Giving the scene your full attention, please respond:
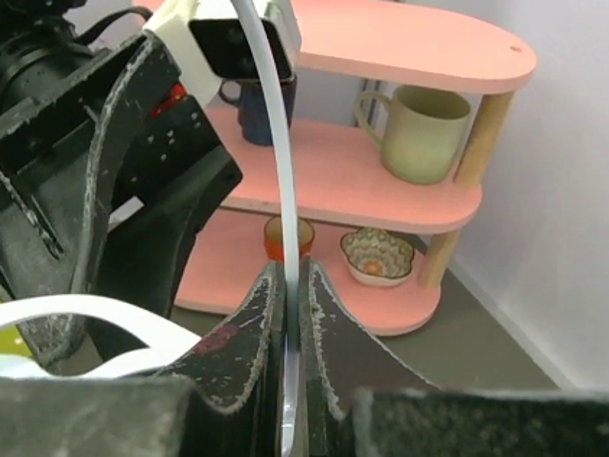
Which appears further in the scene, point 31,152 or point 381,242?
point 381,242

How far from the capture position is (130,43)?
21.0cm

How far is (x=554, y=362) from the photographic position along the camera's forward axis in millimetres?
736

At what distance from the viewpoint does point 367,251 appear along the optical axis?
737mm

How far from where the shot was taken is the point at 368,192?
62.1 centimetres

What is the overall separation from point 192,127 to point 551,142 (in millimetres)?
550

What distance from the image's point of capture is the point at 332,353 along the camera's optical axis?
0.090 m

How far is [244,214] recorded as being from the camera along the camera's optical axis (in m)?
0.813

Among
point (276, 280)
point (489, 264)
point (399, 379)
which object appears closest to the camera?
point (399, 379)

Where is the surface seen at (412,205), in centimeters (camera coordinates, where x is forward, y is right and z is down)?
(61.4, 11.7, -2.5)

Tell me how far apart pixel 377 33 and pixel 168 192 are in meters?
0.342

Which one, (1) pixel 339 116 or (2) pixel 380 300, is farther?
(1) pixel 339 116

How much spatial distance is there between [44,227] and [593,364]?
2.238 feet

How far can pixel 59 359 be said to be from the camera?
0.591 ft

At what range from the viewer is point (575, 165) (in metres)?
0.659

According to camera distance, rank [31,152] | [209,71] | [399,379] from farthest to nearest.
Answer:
[209,71]
[31,152]
[399,379]

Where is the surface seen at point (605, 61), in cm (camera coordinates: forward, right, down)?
(59.7, 32.7, -18.2)

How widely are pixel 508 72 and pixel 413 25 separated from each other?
11.7 cm

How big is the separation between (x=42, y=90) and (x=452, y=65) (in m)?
0.372

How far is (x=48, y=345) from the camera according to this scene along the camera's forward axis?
181mm

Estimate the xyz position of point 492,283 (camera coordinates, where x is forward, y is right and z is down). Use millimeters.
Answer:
(814, 271, 78)

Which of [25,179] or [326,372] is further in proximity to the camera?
[25,179]

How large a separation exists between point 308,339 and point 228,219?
71.0cm
